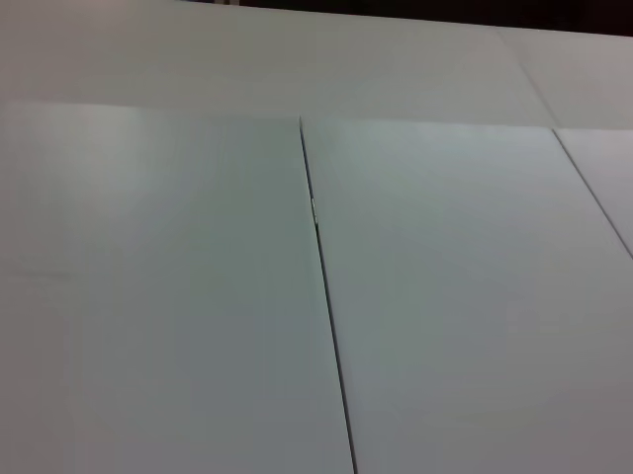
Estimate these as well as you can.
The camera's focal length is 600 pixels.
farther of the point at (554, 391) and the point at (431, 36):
The point at (431, 36)
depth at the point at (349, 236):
71 centimetres
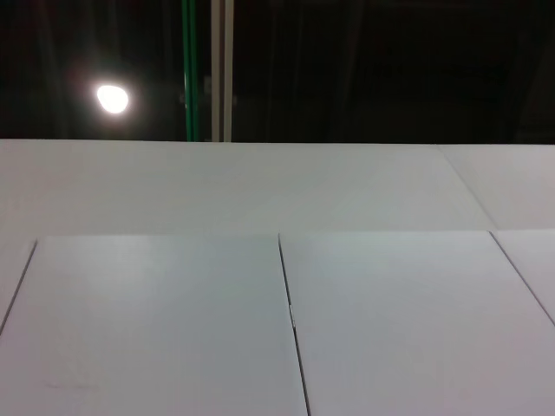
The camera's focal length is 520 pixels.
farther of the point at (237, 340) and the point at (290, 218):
The point at (290, 218)
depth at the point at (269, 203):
102 centimetres
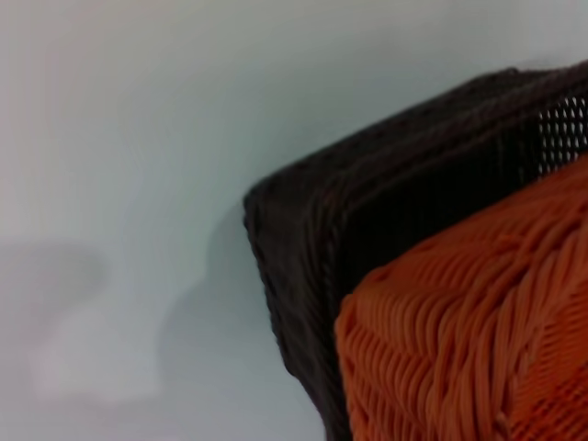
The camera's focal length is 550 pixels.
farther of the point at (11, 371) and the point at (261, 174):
The point at (261, 174)
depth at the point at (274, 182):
31 centimetres
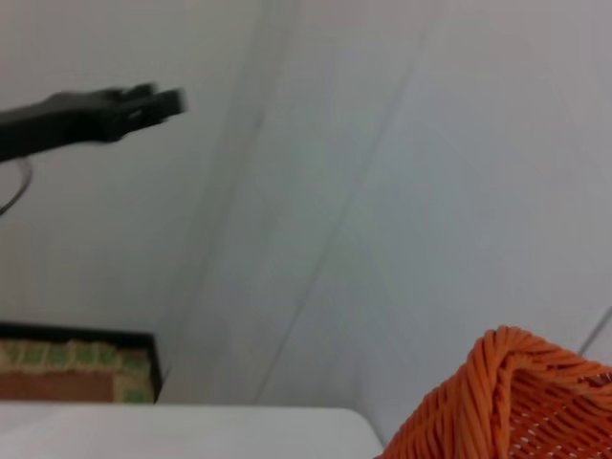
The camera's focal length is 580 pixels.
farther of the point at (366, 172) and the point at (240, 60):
The point at (240, 60)
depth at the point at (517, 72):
61 centimetres
